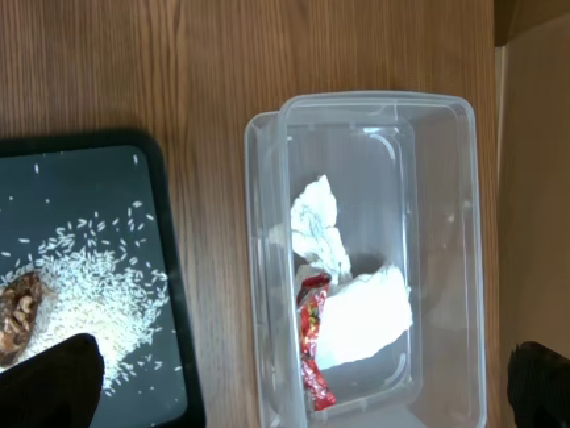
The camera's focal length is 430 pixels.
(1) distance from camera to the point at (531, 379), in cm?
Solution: About 8.5cm from the camera.
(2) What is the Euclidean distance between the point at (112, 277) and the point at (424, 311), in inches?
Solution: My estimate is 12.7in.
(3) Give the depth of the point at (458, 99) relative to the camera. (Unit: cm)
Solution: The camera is 36.6cm from the point at (458, 99).
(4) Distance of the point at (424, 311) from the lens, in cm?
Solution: Depth: 47.0cm.
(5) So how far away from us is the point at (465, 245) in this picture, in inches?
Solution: 15.5in.
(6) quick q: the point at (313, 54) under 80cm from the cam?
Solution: yep
